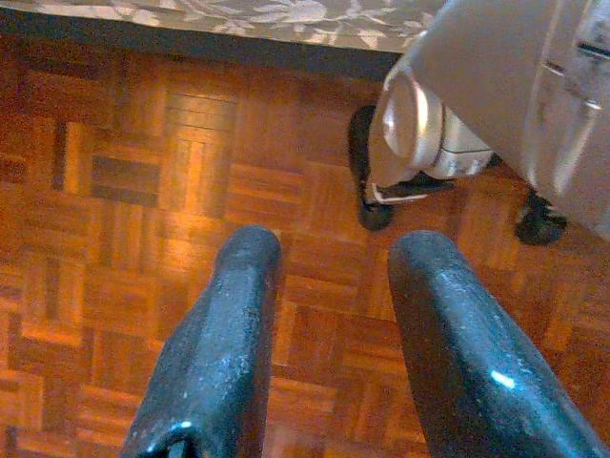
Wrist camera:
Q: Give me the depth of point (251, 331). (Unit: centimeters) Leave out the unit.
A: 6.3
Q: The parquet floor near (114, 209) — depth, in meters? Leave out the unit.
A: 0.696
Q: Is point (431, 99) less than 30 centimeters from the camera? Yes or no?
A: yes
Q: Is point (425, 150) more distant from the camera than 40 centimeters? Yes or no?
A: no
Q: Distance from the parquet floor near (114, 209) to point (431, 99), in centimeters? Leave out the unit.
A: 62.4
